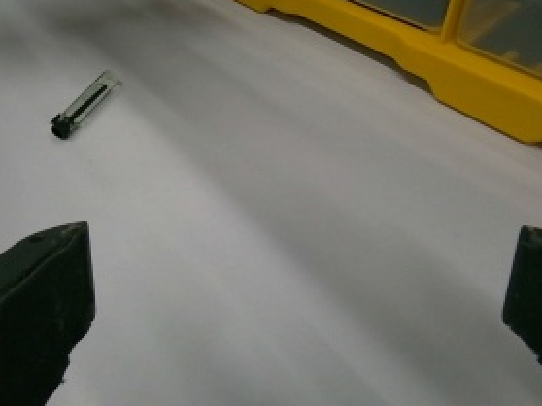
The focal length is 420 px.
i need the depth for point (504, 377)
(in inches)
Roughly 5.3 inches.
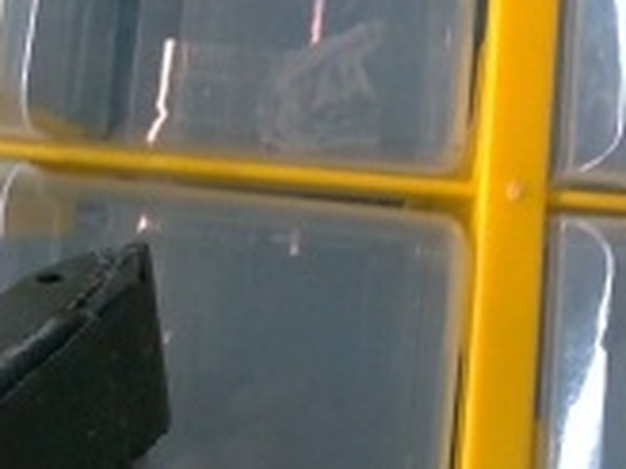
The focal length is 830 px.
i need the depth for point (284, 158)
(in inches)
Roughly 5.8 inches.
